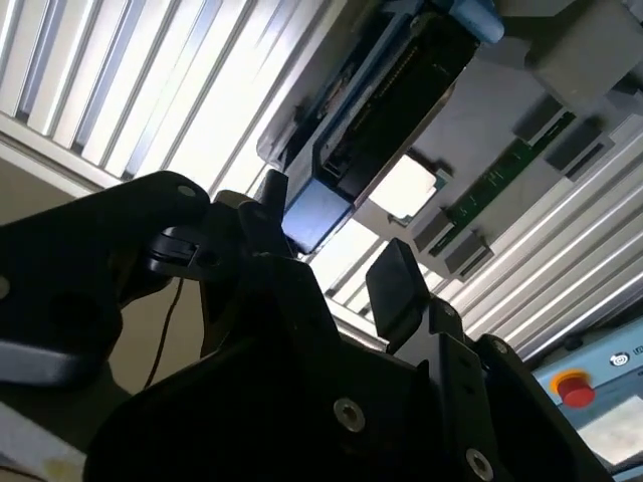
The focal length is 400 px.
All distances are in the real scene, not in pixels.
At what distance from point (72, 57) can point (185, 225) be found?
0.25m

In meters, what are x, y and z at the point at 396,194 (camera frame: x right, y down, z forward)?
(0.056, -0.034, 0.292)

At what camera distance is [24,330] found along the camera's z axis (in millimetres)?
58

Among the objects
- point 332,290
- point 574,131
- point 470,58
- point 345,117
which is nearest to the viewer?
point 470,58

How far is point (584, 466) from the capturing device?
8.1 centimetres

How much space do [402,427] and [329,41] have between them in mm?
249

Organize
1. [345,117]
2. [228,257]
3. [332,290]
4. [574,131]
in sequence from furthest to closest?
[332,290], [574,131], [345,117], [228,257]

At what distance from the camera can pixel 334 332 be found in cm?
8.1

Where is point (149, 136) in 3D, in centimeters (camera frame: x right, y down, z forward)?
(-12.7, -7.7, 29.3)

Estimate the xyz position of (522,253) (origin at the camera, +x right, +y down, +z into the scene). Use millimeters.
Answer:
(177, 12, 347)

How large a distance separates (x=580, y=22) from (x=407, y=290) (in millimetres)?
109

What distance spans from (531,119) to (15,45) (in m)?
0.35

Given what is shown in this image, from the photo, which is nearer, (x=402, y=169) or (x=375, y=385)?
(x=375, y=385)

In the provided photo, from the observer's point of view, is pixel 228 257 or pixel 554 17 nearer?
pixel 228 257

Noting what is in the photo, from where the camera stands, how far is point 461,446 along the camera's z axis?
0.07m

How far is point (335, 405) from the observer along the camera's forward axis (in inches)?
2.57

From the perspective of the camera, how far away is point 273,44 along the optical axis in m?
0.26

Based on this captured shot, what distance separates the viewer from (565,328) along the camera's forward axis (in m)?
0.39

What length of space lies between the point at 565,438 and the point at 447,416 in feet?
0.11

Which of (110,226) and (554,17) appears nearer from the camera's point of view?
(110,226)

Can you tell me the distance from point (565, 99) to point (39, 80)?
32.0 centimetres

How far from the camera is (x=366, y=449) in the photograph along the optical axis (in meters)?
0.06

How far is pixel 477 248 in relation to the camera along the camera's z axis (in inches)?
12.18
